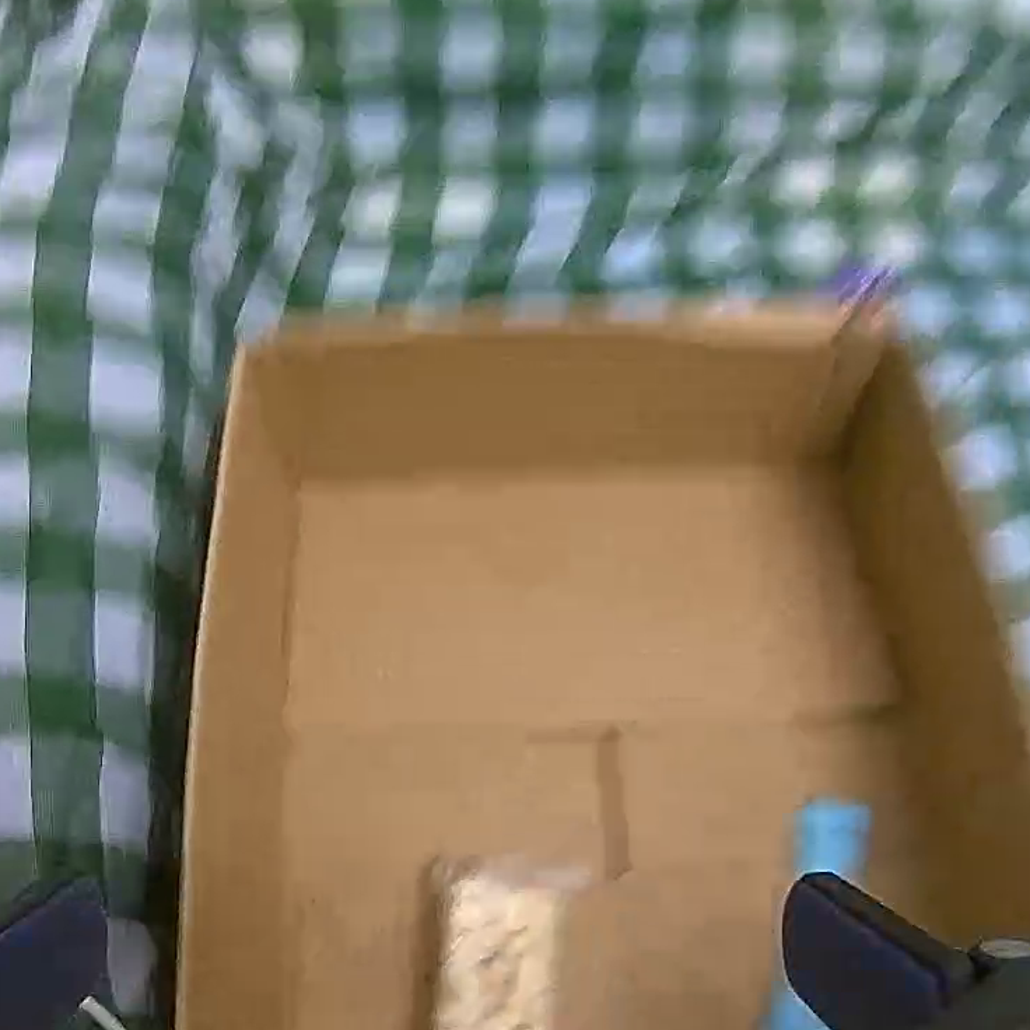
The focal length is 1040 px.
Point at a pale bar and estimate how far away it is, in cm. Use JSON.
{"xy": [493, 1016], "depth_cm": 34.1}
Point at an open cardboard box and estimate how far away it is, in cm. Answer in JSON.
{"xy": [591, 479], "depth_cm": 48.4}
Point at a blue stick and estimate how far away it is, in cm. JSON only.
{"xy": [829, 840], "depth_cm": 38.9}
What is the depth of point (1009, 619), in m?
0.33
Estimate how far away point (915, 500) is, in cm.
39.1
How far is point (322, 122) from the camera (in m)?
0.58
